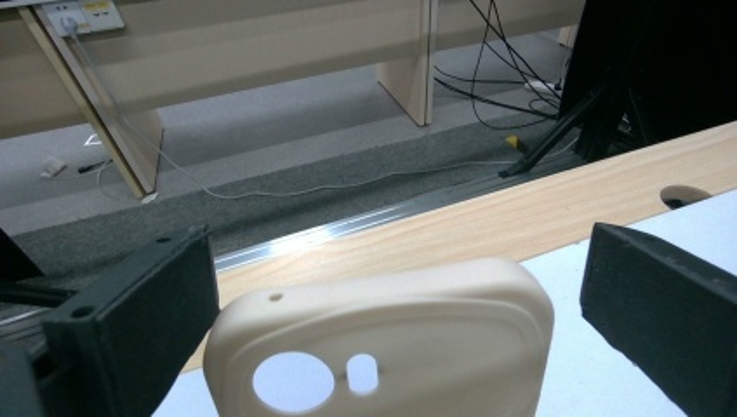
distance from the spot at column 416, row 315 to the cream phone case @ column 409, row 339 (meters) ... 0.005
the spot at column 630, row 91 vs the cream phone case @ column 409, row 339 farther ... spot at column 630, row 91
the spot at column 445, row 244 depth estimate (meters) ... 0.342
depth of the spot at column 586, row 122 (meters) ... 1.349
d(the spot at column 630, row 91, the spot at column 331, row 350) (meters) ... 1.487
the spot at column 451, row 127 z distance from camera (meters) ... 1.728
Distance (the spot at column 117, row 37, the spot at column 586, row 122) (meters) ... 1.615
